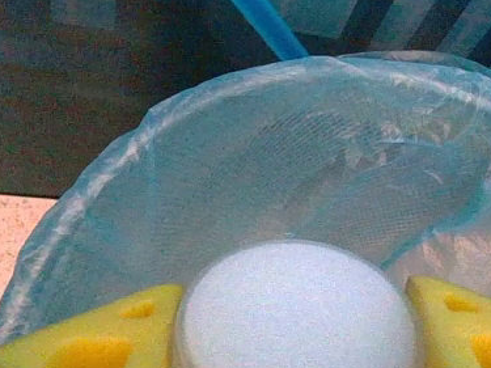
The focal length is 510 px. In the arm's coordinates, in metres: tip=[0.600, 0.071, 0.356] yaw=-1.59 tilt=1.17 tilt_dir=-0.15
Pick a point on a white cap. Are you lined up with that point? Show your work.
White cap: pixel (297, 338)
Going straight down, the gripper lands at: (296, 309)
Gap right in the image ≈ -0.005 m
Gap up in the image ≈ -0.010 m
Image right, in the arm's axes = (cos(yaw), sin(yaw)) = (cos(-1.59), sin(-1.59)) = (-0.019, -1.000)
Image up, in the arm's axes = (-sin(yaw), cos(yaw)) = (1.000, -0.019)
Move = gap right × image right + gap up × image up = -0.005 × (-0.019, -1.000) + (-0.010) × (1.000, -0.019) = (-0.010, 0.005) m
Goal = tip + move = (0.600, 0.071) + (-0.010, 0.005) = (0.590, 0.076) m
Distance to move = √((-0.010)² + 0.005²) = 0.011 m
Lined up (within 0.02 m)? 0.011 < 0.02, so yes
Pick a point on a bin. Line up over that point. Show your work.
Bin: pixel (261, 153)
Going straight down, the gripper lands at: (296, 309)
Gap right in the image ≈ 0.012 m, ignoring height (the point only appears left of the landing spot because of the viewpoint)
Gap up in the image ≈ 0.100 m
Image right, in the arm's axes = (cos(yaw), sin(yaw)) = (cos(-1.59), sin(-1.59)) = (-0.019, -1.000)
Image up, in the arm's axes = (-sin(yaw), cos(yaw)) = (1.000, -0.019)
Move = gap right × image right + gap up × image up = 0.012 × (-0.019, -1.000) + 0.100 × (1.000, -0.019) = (0.100, -0.014) m
Goal = tip + move = (0.600, 0.071) + (0.100, -0.014) = (0.700, 0.057) m
Distance to move = √(0.100² + (-0.014)²) = 0.101 m
Already lined up (within 0.02 m)? 0.101 ≥ 0.02, so no
